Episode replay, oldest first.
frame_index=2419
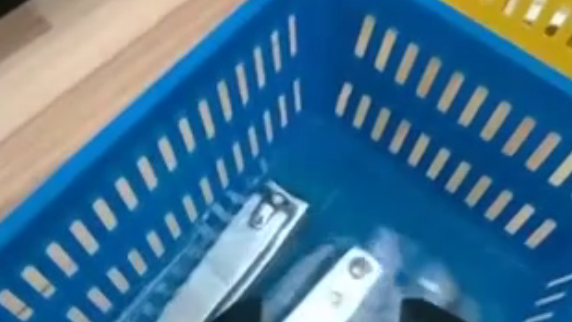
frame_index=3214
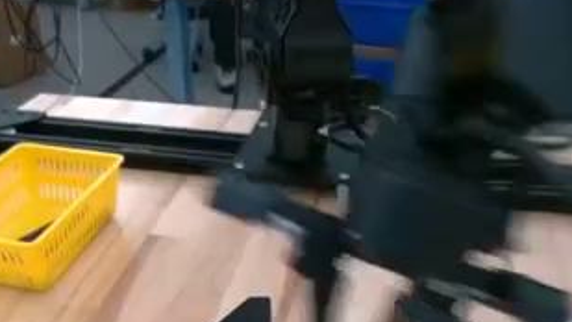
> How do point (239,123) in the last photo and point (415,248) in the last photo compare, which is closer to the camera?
point (415,248) in the last photo
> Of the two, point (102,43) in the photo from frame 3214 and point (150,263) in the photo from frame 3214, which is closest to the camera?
point (150,263) in the photo from frame 3214
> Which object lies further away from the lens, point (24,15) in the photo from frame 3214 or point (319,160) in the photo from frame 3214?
point (24,15) in the photo from frame 3214
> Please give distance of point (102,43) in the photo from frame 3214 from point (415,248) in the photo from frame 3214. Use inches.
about 142.7 inches
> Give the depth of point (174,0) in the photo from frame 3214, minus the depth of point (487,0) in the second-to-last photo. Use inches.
78.4 inches
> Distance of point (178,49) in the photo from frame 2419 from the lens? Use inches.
about 8.4 inches
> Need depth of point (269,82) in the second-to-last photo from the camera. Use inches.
about 6.7 inches
